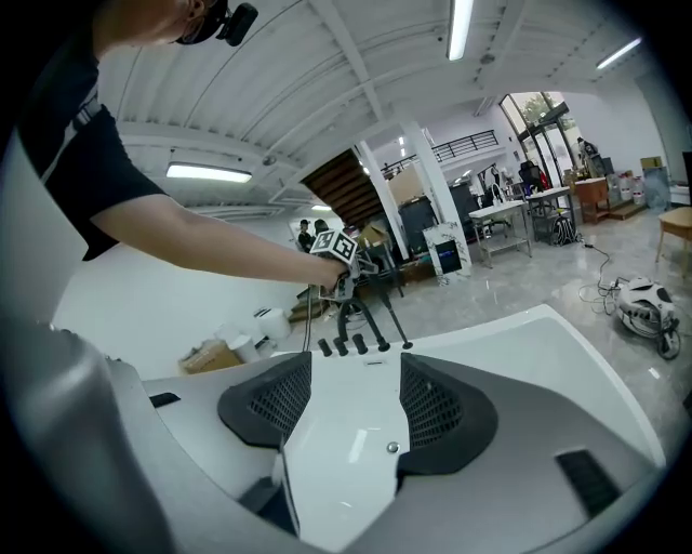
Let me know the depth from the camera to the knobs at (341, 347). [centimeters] 73.0 centimeters
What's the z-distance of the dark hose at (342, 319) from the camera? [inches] 19.1 inches
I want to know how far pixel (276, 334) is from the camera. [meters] 2.765 meters
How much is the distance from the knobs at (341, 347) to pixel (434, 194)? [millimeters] 2604 millimeters
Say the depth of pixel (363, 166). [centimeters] 314.4 centimeters
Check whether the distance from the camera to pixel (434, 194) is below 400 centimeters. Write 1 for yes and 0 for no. 1
